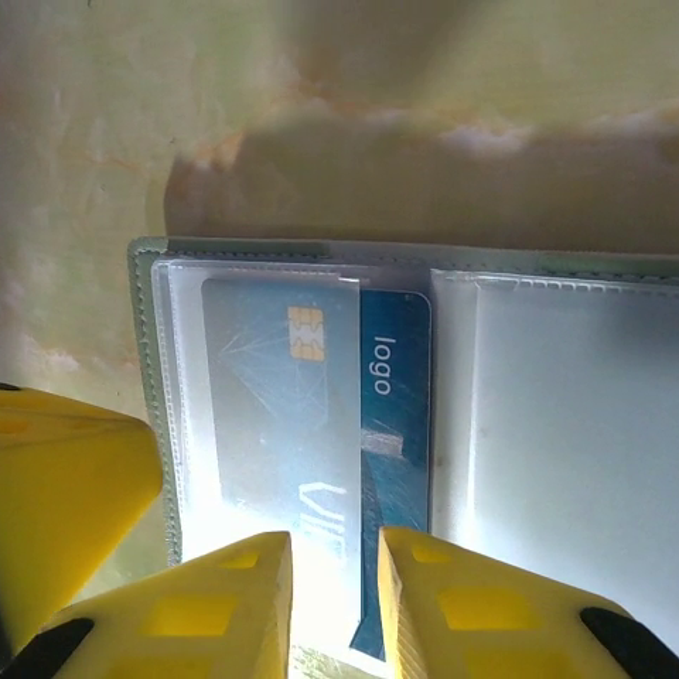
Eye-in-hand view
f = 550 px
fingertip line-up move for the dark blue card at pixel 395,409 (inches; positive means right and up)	+0.5, +0.6
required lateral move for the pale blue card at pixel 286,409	left
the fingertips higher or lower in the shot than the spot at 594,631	higher
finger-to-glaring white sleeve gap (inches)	1.9
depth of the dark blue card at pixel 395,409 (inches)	4.3
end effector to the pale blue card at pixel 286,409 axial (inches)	1.4
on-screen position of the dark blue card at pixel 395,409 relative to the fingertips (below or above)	above
